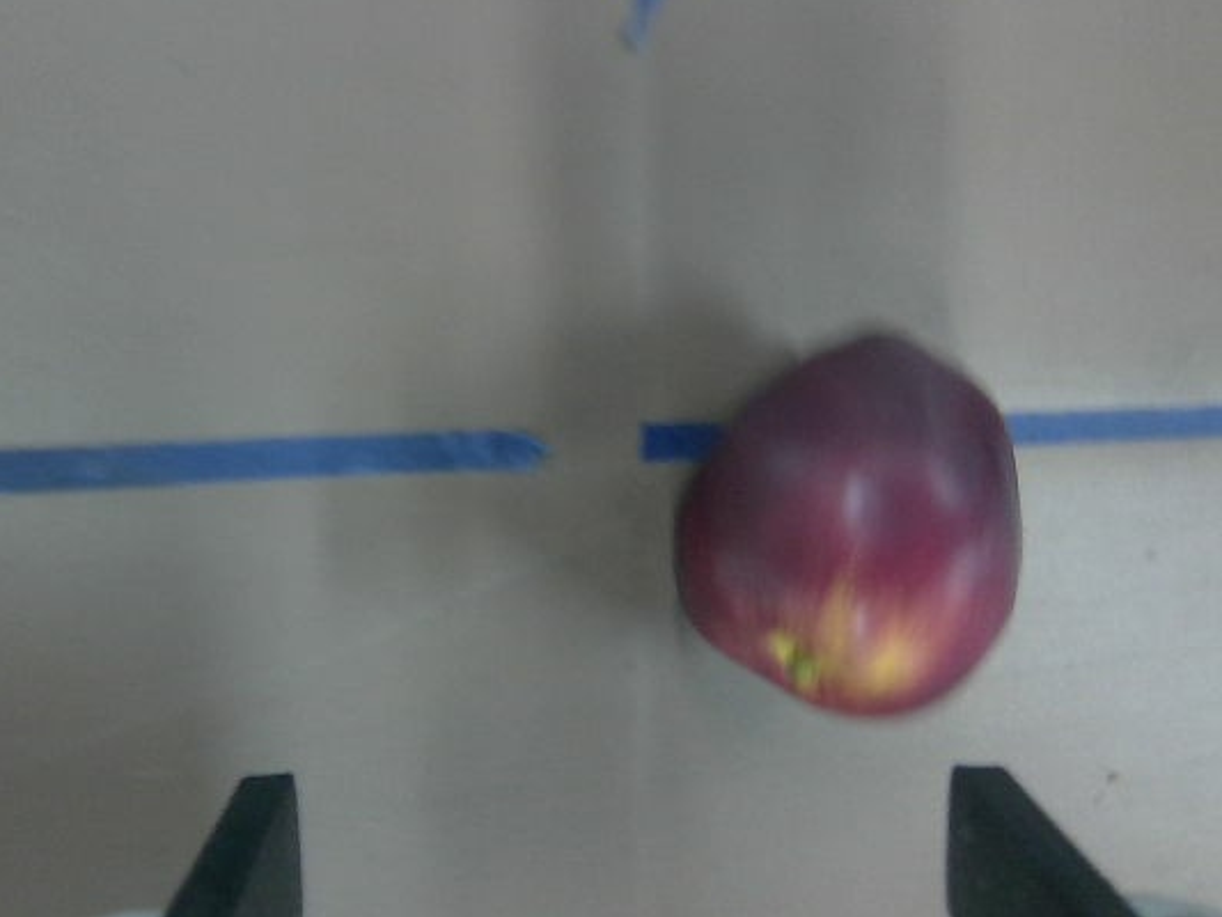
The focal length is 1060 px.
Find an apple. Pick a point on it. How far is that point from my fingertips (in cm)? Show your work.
Where the fingertips would meet: pixel (616, 793), depth ≈ 16.0 cm
Apple: pixel (810, 562), depth ≈ 24.2 cm
Forward = object depth - fingertip depth = 24.2 - 16.0 = 8.2 cm
Right of the fingertips ≈ 5.1 cm
Down from the fingertips ≈ -2.3 cm
Straight-line distance = √(forward² + right² + down²) = √(8.2² + 5.1² + (-2.3)²) = 9.9 cm
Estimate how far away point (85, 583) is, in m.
0.247
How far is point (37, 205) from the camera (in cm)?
23.8
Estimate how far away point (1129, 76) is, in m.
0.314
